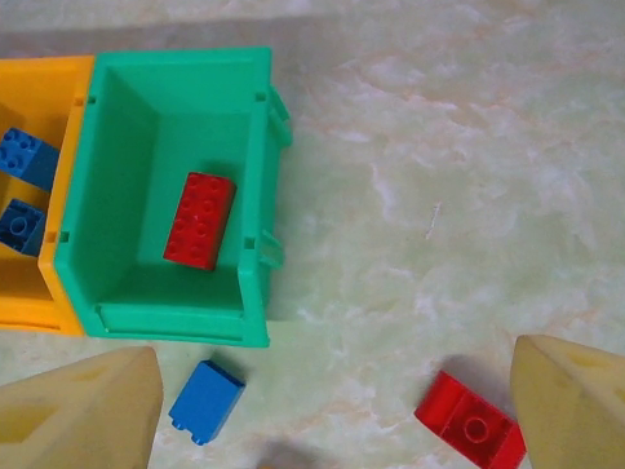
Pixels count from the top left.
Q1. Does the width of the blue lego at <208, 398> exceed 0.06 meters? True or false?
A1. False

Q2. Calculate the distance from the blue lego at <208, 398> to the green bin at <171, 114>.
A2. 0.209 meters

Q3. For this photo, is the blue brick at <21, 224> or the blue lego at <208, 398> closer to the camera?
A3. The blue lego

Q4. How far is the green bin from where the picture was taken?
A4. 0.395 meters

